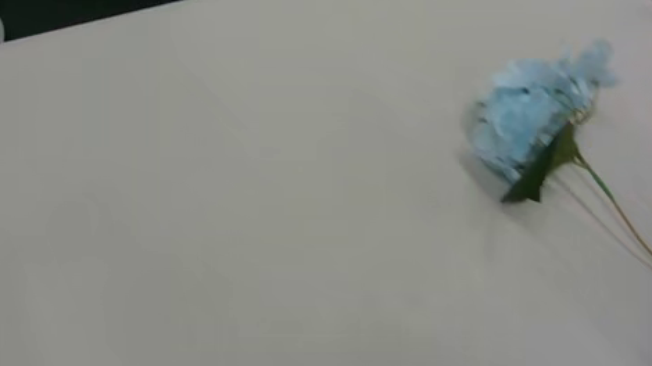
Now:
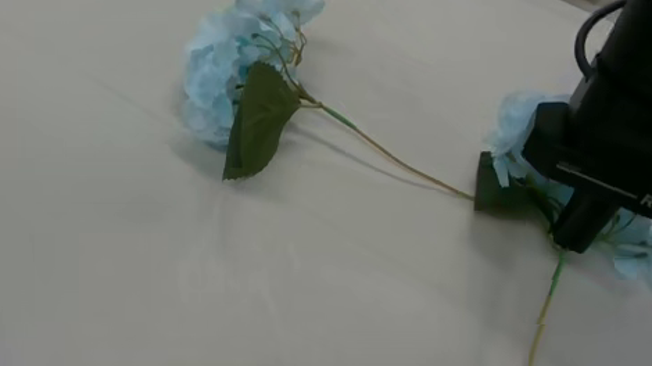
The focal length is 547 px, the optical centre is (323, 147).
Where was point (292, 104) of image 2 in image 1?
[566, 158]
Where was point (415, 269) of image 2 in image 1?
[633, 336]
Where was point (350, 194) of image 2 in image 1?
[590, 251]
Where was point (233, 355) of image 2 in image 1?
[481, 342]
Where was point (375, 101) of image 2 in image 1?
[625, 177]
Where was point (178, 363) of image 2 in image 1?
[441, 330]
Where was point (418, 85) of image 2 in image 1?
out of view
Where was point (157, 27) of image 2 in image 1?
[457, 46]
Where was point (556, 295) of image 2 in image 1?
out of view
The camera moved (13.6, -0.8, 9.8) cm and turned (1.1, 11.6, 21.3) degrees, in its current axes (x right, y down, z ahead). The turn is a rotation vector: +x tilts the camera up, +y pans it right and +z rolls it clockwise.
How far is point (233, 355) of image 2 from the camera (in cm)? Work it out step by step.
Same point in image 1: (481, 342)
Lens distortion: small
With the camera's turn undone = (481, 342) rotated by (-1.1, -11.6, -21.3) degrees = (428, 296)
Shift in x = 428 - 233 = 195 px
Pixels from centre = 428 - 323 = 105 px
Depth = (focal length * move right - pixels from centre * move ahead) / shift = (547 * 13.6 - 105 * 9.8) / 195 = (7439.2 - 1029) / 195 = 6410.2 / 195 = 32.9 cm
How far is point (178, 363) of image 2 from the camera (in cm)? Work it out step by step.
Same point in image 1: (441, 330)
Lens distortion: small
With the camera's turn undone = (441, 330) rotated by (-1.1, -11.6, -21.3) degrees = (389, 301)
Shift in x = 389 - 178 = 211 px
Pixels from centre = 389 - 323 = 66 px
Depth = (focal length * move right - pixels from centre * move ahead) / shift = (547 * 13.6 - 66 * 9.8) / 211 = (7439.2 - 646.8) / 211 = 6792.4 / 211 = 32.2 cm
